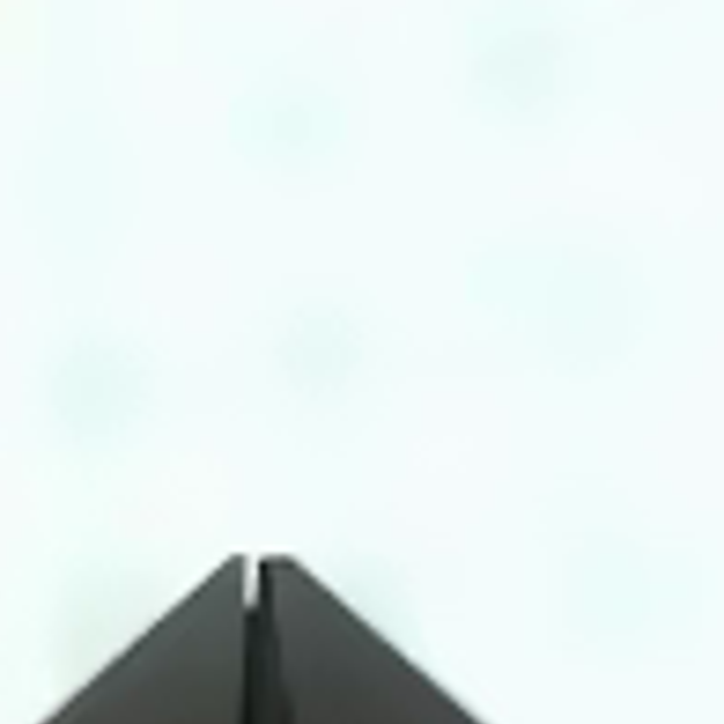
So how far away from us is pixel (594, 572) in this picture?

457 millimetres

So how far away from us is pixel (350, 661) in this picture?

162 millimetres

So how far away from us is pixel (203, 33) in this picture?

529 millimetres

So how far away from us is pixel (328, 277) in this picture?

499 millimetres

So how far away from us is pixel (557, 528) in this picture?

463 millimetres

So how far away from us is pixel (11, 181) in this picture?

549 millimetres

